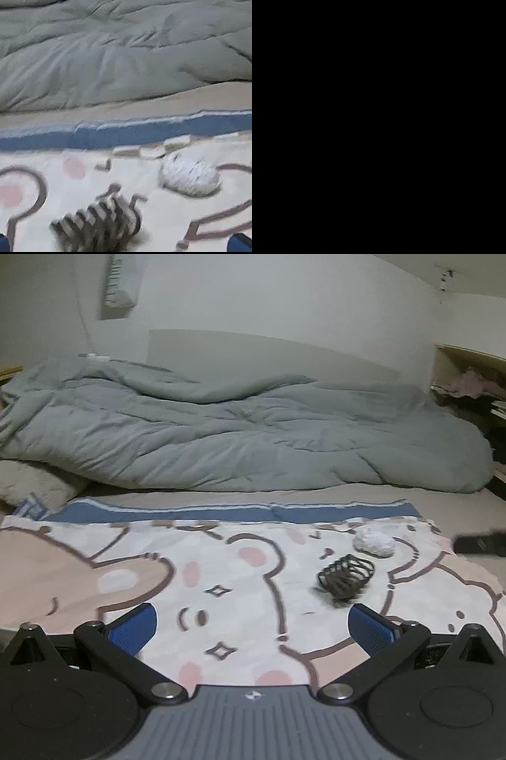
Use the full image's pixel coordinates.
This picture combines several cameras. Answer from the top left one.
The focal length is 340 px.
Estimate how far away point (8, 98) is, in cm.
66.5
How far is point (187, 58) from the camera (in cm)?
66.3
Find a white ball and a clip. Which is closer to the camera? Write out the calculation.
White ball: at (190, 177), depth ~ 42.3 cm
Clip: at (98, 229), depth ~ 36.5 cm
Comparison: 36.5 < 42.3
Closer to the camera: clip
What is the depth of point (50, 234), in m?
0.404
